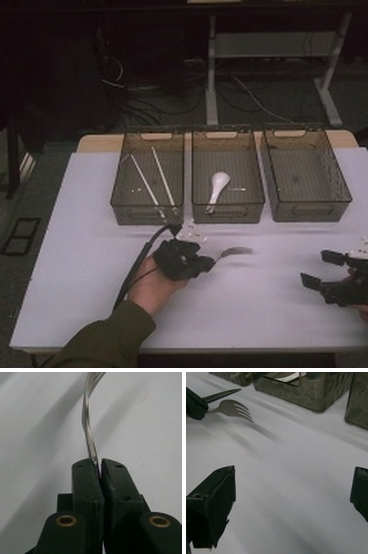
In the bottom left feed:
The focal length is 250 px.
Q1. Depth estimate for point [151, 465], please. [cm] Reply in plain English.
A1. Relative to the camera, point [151, 465] sits at a depth of 15.0 cm.

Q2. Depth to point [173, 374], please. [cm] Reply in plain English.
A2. The distance from the camera to point [173, 374] is 18.6 cm.

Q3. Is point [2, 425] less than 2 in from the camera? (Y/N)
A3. N

